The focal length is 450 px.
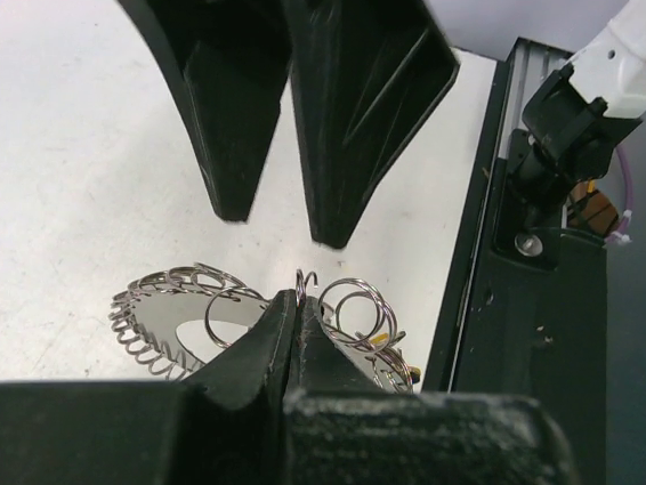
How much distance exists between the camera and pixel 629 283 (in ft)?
1.564

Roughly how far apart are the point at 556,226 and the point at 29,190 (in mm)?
568

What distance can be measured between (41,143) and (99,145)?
0.064 metres

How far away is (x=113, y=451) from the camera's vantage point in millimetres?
30

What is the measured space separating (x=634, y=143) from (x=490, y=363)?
400 millimetres

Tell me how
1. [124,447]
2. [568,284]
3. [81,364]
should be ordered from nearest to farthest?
[124,447], [81,364], [568,284]

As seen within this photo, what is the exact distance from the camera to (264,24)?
169 mm

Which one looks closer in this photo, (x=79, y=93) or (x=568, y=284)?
(x=568, y=284)

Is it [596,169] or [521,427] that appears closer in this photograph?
[521,427]

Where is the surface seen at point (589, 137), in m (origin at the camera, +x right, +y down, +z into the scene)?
(0.238, -0.094, 0.406)

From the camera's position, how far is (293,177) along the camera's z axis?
507mm

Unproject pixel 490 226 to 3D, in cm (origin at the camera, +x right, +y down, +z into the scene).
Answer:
(18.4, -1.7, 49.8)

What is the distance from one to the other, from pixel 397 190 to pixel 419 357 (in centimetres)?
19.5

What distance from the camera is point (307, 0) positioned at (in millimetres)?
126

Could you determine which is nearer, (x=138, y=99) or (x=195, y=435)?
(x=195, y=435)

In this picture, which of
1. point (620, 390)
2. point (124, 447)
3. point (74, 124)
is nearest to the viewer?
point (124, 447)

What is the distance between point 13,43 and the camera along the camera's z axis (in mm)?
581

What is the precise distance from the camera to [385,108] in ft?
0.505

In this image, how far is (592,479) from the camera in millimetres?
367

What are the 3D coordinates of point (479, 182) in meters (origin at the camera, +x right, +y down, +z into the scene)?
(0.186, -0.072, 0.537)

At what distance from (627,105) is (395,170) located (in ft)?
0.746

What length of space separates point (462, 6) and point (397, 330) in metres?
0.524

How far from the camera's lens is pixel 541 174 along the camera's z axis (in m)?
0.473
